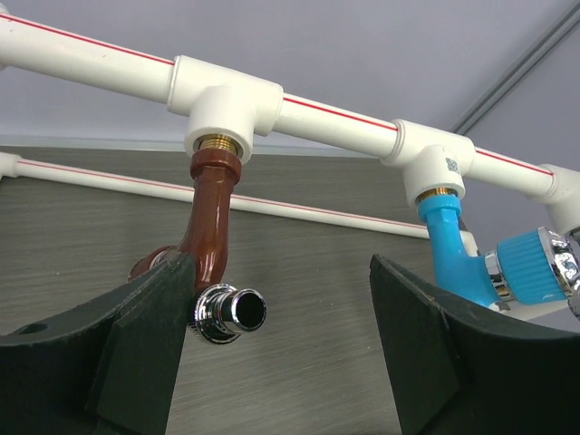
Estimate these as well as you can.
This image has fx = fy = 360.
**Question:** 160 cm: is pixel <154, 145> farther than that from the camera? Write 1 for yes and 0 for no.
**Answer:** 0

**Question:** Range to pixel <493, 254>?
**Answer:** Its depth is about 19.6 cm.

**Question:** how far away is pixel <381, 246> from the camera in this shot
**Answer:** About 71.1 cm from the camera.

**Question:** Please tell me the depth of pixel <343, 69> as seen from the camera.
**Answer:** I'd say 64.8 cm.

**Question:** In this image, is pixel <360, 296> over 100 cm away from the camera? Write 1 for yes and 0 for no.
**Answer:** 0

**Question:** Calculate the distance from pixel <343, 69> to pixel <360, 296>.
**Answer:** Roughly 41.3 cm.

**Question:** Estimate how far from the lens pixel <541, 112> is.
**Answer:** Looks like 72.2 cm.

